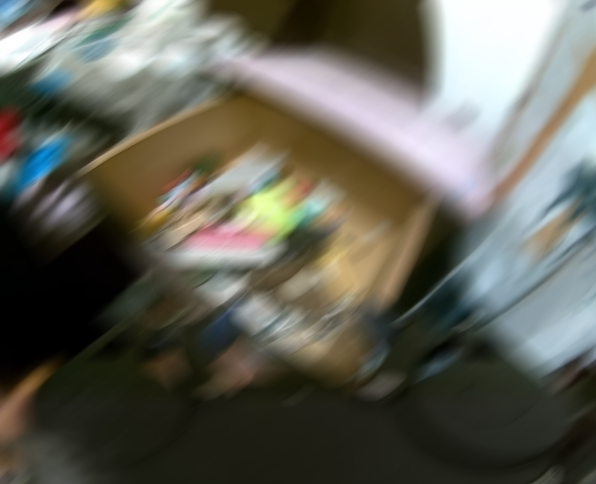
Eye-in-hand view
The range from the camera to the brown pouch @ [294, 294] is 31 cm.
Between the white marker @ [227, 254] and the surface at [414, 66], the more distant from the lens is the surface at [414, 66].
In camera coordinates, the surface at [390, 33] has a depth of 49 cm.
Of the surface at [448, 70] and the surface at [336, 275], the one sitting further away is the surface at [448, 70].
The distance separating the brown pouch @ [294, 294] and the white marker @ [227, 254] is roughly 9 cm.
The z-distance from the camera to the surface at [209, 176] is 42 cm.
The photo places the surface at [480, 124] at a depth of 42 cm.
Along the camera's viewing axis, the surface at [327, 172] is 41 cm out.
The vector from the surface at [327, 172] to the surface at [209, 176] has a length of 19 cm.
